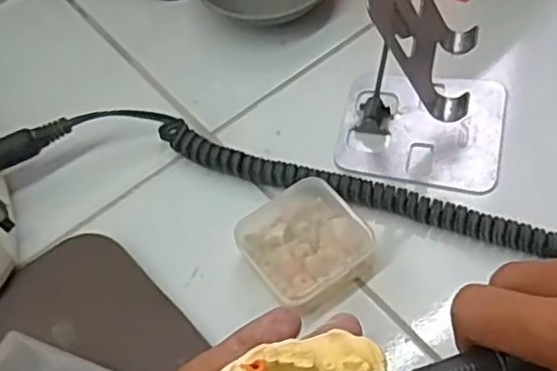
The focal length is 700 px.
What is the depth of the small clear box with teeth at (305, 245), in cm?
35.4
